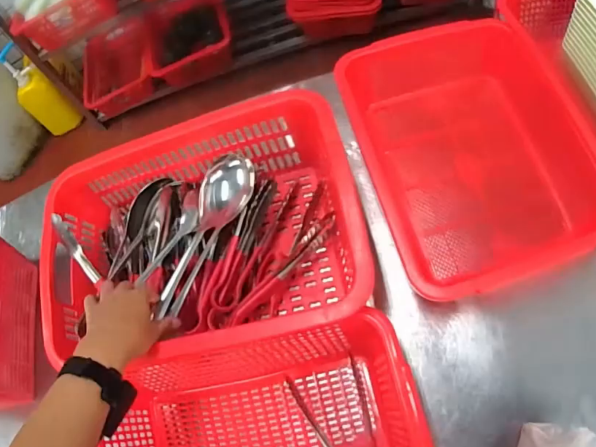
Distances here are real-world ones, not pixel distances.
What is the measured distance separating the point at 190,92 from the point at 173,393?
1574 mm

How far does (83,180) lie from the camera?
0.65 m

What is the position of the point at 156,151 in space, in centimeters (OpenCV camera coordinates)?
(-20.9, -10.5, 63.1)

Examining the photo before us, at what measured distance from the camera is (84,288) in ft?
2.05

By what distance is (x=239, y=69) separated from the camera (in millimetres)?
1872

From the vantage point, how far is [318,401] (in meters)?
0.59

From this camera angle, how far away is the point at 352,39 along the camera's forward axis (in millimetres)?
1912

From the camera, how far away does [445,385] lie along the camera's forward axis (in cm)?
55.6

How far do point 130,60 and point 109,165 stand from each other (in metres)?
1.68

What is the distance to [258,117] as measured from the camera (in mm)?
611

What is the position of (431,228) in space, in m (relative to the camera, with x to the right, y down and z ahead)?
(0.196, 0.007, 0.640)

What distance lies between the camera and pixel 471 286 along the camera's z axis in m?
0.50

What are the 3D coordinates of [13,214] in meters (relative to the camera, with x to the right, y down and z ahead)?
(-0.617, -0.022, 0.826)

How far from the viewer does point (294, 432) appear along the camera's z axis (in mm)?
579

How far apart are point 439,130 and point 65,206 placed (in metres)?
0.63
